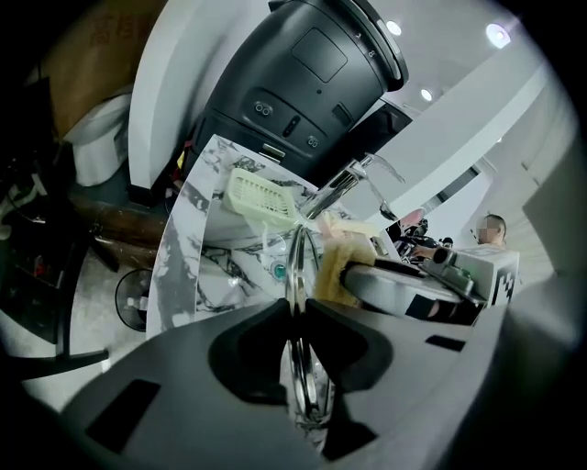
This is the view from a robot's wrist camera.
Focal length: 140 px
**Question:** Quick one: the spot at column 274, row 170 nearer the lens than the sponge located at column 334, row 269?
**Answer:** no

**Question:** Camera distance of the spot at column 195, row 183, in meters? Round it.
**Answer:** That's 0.12m.

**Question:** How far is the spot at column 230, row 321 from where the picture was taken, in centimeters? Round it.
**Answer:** I'd estimate 6cm.

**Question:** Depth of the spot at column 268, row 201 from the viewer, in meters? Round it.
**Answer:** It's roughly 0.24m from the lens.

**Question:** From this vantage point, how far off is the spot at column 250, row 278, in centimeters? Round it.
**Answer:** 28cm.

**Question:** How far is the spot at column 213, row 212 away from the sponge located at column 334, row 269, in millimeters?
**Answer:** Somewhere around 179mm.

